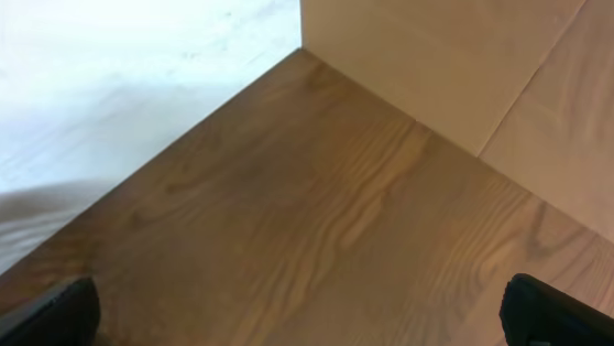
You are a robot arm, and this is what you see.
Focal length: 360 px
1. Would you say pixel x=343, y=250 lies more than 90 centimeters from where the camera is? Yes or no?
No.
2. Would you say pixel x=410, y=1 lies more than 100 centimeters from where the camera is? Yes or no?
No.
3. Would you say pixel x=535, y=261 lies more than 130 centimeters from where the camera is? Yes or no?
No.
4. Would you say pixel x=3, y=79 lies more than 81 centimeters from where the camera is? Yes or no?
No.
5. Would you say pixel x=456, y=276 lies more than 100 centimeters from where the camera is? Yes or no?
No.
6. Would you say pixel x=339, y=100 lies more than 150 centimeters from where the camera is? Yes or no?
No.
